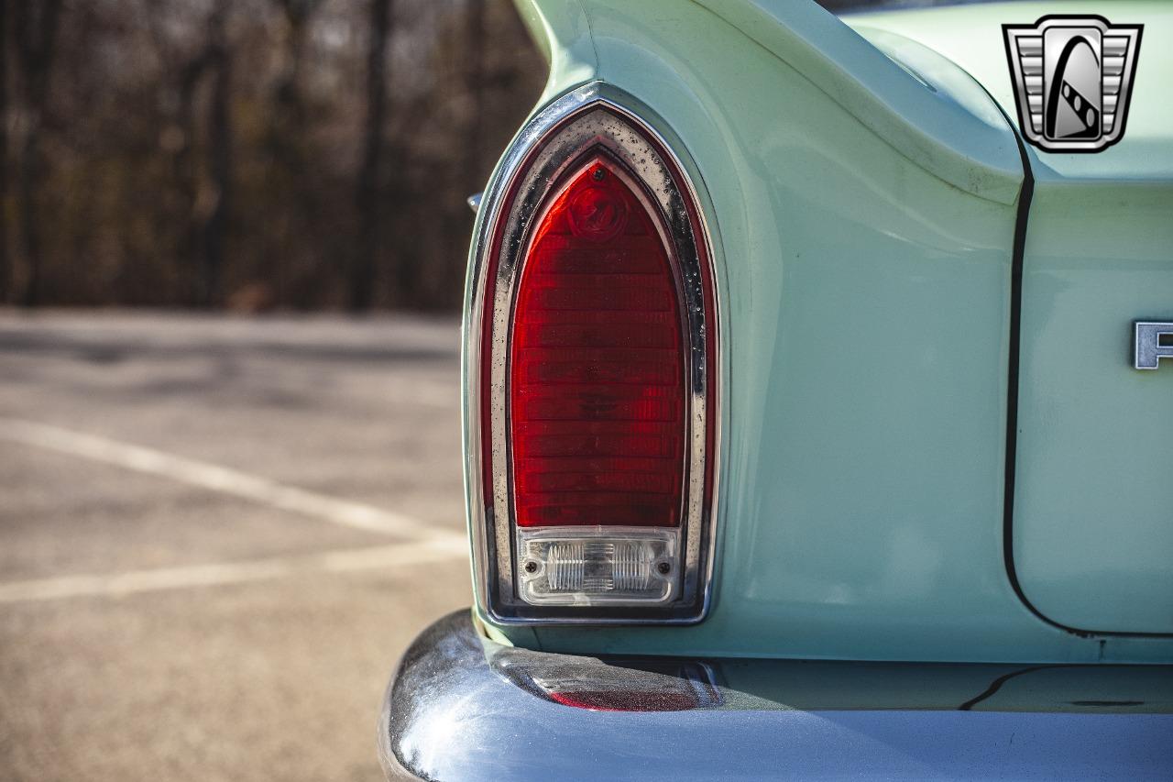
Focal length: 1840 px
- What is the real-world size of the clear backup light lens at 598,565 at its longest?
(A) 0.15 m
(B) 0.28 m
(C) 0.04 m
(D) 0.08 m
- (D)
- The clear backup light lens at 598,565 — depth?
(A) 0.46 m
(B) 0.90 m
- (B)
